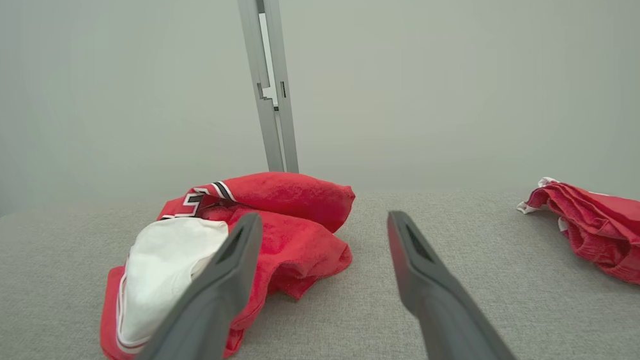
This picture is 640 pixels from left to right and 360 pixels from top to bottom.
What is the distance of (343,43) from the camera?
0.67 m

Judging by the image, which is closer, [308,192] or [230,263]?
[230,263]

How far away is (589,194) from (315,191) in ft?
0.87

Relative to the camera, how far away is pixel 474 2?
0.61 metres

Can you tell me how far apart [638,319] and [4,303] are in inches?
22.62

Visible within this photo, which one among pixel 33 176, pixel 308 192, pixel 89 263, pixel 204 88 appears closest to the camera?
pixel 308 192

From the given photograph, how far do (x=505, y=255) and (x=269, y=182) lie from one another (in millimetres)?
241

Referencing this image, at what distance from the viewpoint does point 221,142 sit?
2.561 ft

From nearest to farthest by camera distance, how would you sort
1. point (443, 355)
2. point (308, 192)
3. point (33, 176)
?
point (443, 355), point (308, 192), point (33, 176)

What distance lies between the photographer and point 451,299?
0.07m

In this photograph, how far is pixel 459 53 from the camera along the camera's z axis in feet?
2.13

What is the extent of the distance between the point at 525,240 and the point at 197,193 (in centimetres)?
32.8

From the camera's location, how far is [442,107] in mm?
697

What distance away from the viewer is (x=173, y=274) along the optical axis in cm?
20.5

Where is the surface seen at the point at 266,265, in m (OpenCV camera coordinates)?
(-0.038, 0.061, 0.219)

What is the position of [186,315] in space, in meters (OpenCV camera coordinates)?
(-0.030, 0.030, 0.068)

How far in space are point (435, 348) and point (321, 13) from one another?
2.262 ft

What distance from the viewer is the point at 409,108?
705 mm

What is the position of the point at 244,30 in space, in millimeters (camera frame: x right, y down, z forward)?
(-159, -316, 675)

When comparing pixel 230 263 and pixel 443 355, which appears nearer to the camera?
pixel 443 355

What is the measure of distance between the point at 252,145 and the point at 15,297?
1.765 feet

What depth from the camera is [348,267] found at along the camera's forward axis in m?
0.31

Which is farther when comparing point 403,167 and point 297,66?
point 403,167
